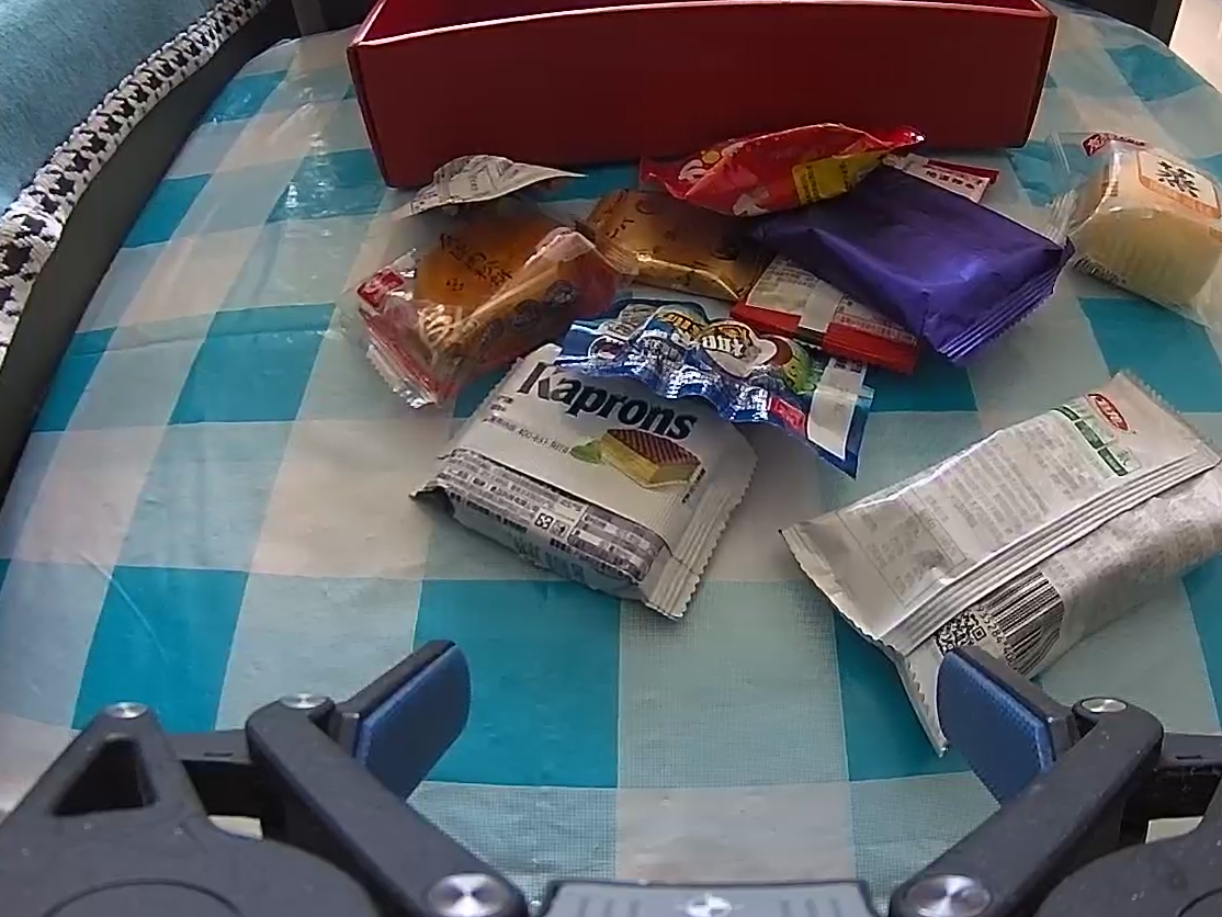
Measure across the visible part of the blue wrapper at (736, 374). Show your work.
Real size ≈ 8.6 cm
Edges: (587, 319), (865, 422)
Size in the image = √((865 - 587)² + (422 - 319)²) = 296 px
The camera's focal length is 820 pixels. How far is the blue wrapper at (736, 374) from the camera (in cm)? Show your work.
Depth = focal length × real size / size in the image = 820 × 8.6 / 296 = 23.8 cm
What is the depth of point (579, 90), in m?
0.295
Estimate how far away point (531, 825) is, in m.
0.175
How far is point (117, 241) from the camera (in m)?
0.305
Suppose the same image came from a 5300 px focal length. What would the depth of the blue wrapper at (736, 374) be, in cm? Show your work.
Depth = focal length × real size / size in the image = 5300 × 8.6 / 296 = 154.0 cm
